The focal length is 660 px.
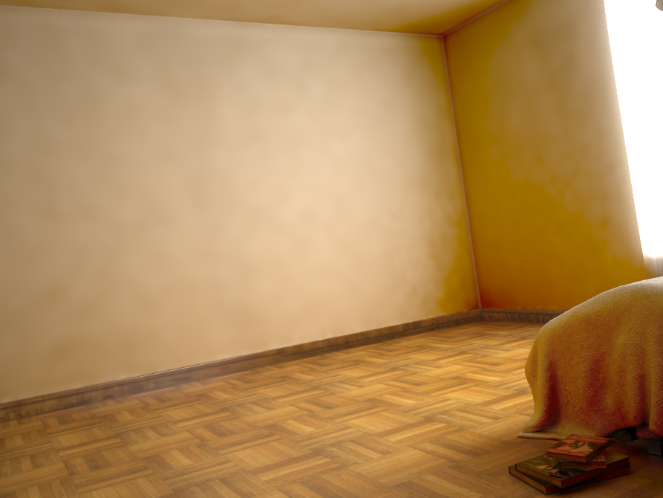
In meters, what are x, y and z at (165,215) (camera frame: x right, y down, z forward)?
(-1.10, -0.22, 4.37)

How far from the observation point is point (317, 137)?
4.95 m

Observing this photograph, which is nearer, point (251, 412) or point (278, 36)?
point (251, 412)

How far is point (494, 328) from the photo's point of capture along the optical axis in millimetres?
4990

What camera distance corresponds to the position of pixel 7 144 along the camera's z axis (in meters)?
3.94

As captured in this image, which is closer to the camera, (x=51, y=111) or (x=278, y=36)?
(x=51, y=111)

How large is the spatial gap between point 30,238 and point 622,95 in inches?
148

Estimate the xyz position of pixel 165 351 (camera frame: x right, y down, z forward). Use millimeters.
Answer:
(-1066, 652, 4331)

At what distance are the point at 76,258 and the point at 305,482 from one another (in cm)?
251

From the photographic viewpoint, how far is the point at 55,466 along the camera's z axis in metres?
2.78

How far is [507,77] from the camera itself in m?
4.97

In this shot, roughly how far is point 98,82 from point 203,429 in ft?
7.88

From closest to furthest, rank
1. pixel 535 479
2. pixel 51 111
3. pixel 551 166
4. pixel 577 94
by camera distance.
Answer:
pixel 535 479 < pixel 51 111 < pixel 577 94 < pixel 551 166

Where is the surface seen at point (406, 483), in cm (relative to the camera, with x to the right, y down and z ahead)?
(23, 71, 207)

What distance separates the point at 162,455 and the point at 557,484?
159cm

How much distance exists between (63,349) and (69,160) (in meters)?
1.15

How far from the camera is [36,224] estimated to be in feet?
13.1

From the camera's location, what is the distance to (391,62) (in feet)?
17.4

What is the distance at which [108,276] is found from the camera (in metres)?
4.18

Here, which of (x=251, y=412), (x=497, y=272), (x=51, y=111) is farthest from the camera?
(x=497, y=272)

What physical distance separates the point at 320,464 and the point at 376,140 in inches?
129

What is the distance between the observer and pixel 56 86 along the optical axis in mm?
4085

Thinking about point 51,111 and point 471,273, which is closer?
point 51,111
